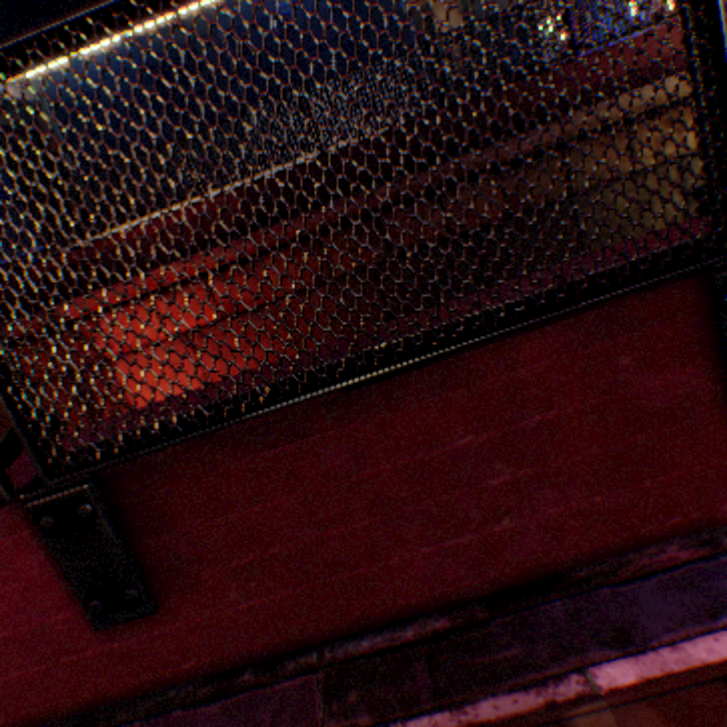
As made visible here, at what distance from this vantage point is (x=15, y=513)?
218cm

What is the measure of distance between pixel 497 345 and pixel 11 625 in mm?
2062

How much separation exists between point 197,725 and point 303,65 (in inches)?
1774

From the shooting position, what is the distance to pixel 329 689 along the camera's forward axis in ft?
7.55

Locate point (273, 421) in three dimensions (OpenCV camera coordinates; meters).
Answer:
(-0.31, 0.19, 2.15)

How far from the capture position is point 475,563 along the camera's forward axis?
2424 mm

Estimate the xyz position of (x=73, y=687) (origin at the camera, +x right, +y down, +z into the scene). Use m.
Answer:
(-1.15, 1.27, 2.48)

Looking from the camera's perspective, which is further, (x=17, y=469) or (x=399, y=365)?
(x=17, y=469)

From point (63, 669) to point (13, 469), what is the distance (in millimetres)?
799

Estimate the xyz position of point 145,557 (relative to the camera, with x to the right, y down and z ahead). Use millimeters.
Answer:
(-800, 702, 2293)

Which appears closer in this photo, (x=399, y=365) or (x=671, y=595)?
(x=399, y=365)

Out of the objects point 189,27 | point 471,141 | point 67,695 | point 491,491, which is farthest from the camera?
point 189,27

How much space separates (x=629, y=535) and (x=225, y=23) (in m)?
45.0

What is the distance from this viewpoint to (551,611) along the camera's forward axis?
2.32 meters

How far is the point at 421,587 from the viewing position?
2.44 m

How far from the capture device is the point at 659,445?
231 centimetres

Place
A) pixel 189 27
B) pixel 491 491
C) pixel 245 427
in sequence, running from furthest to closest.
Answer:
pixel 189 27
pixel 491 491
pixel 245 427

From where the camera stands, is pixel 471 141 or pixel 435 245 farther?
pixel 471 141

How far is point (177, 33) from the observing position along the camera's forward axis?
129ft

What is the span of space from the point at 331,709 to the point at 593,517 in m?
1.13

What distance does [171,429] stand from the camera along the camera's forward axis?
193 cm

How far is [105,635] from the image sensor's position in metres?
2.40

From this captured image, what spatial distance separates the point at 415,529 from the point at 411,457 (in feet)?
0.96
